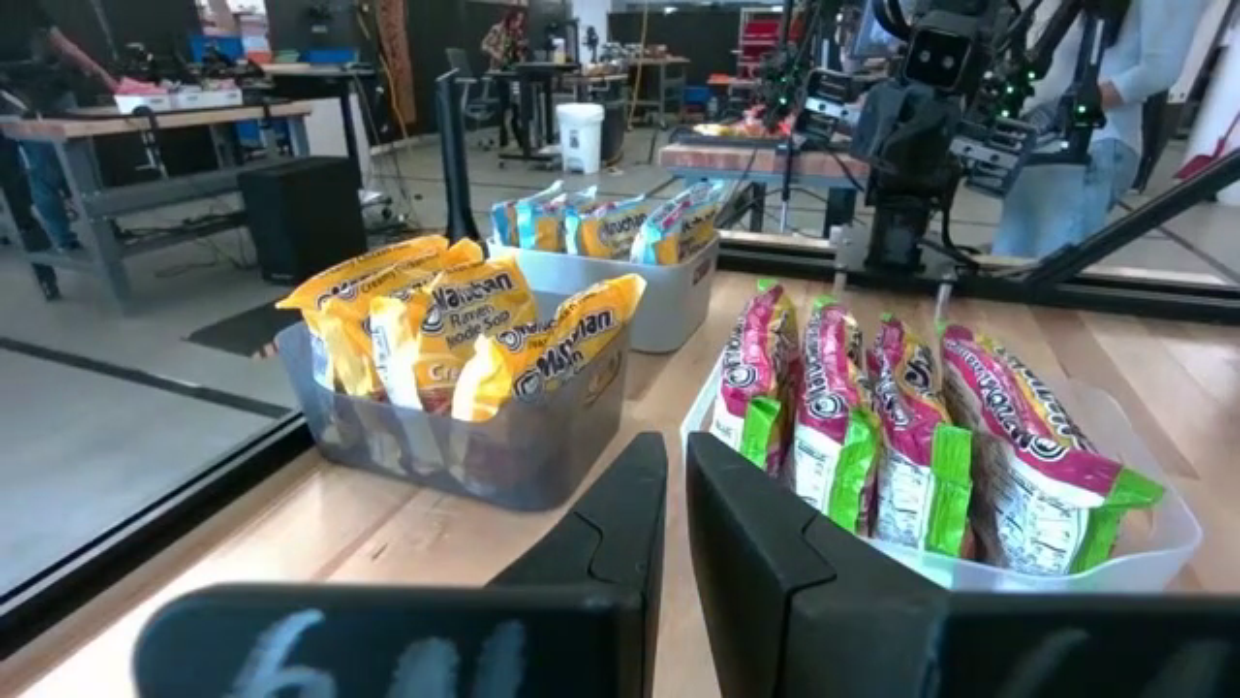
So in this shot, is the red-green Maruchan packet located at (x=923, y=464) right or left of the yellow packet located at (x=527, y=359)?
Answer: right
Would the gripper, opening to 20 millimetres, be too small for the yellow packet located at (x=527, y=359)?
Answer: yes
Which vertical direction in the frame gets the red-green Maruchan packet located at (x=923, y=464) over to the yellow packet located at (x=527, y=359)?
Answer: up
